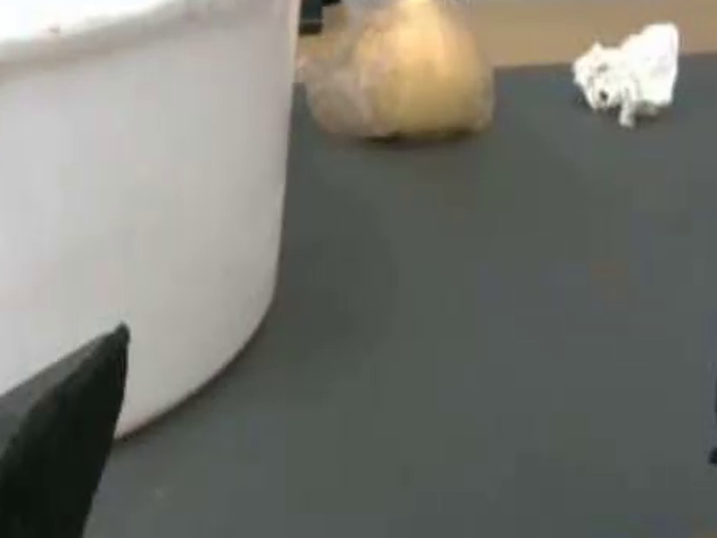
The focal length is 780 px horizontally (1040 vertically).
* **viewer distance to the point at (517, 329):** 26.8 centimetres
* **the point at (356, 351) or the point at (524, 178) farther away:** the point at (524, 178)
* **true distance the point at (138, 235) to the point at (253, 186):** 4.8 centimetres
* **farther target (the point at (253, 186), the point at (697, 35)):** the point at (697, 35)
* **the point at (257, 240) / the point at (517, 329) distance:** 9.2 centimetres
